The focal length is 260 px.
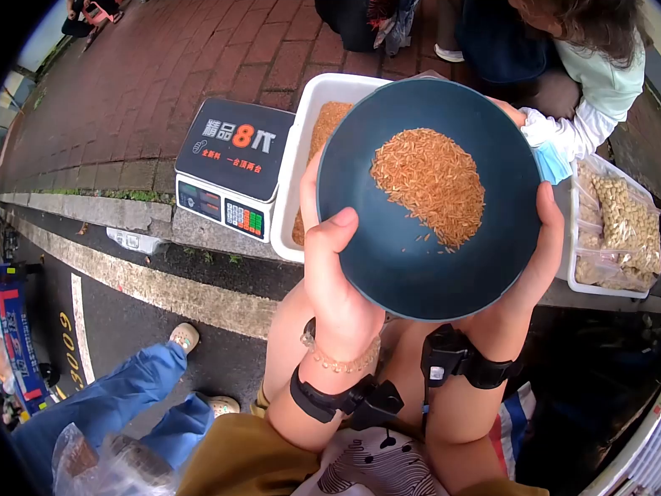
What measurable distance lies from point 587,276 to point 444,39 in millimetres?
819

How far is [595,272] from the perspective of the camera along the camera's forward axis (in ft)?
1.335

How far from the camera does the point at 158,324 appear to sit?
88.2 centimetres

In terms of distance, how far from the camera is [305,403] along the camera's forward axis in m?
0.192

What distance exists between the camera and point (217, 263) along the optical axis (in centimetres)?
84.9

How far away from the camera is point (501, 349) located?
0.167 meters

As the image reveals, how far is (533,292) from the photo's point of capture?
0.131 m

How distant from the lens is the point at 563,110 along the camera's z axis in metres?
0.295

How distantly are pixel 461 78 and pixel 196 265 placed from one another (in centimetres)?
111.7

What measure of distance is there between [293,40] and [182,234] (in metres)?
0.746

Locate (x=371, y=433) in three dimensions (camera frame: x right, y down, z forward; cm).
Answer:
(5.1, 26.7, 29.8)

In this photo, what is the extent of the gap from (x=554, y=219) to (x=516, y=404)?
0.839 metres

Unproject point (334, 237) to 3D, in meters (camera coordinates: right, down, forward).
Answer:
(0.002, -0.005, 0.129)

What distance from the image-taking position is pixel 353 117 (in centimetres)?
14.3

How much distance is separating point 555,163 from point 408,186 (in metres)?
0.389

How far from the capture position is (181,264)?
88.0 centimetres

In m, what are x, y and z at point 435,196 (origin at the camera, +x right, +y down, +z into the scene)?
(0.084, -0.043, 0.195)

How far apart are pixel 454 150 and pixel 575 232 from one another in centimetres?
56.6
